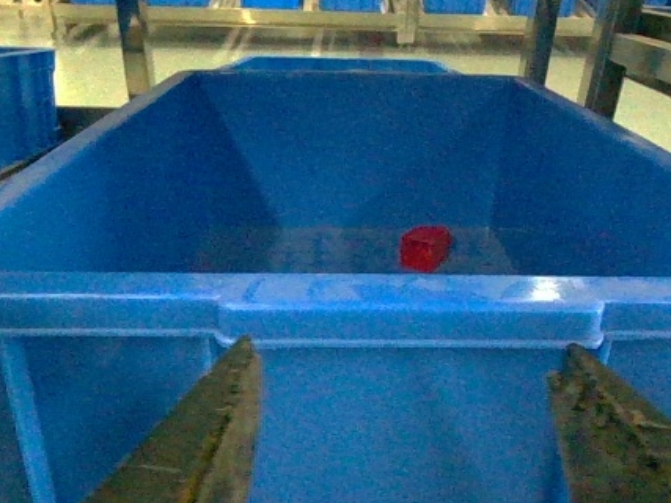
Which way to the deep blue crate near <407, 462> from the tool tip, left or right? Right.
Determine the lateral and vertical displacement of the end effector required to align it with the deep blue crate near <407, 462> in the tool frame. 1.1 cm right, 11.9 cm down.
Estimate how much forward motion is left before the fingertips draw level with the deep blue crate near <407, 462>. About 7.4 cm.
